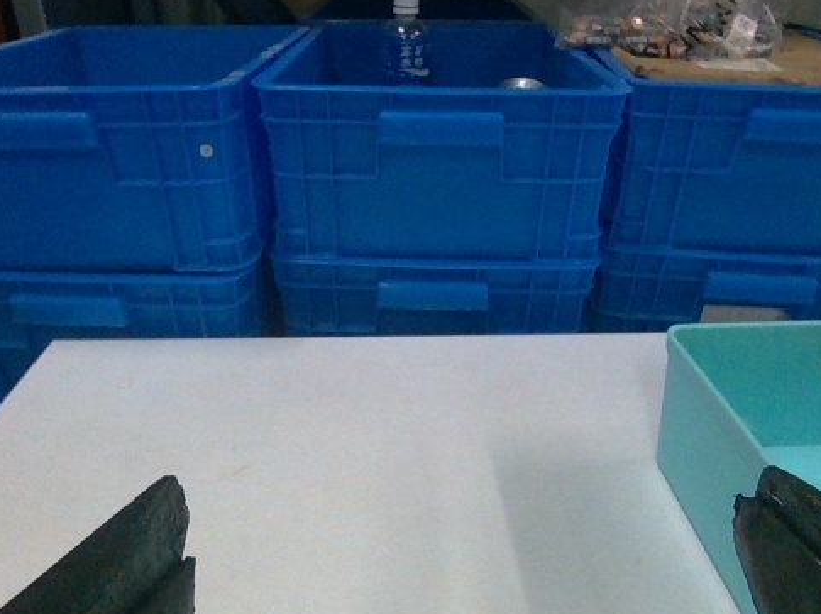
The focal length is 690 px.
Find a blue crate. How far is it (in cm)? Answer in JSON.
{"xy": [461, 169], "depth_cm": 58.3}
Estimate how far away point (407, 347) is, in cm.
59.5
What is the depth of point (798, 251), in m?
0.651
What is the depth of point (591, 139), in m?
0.573
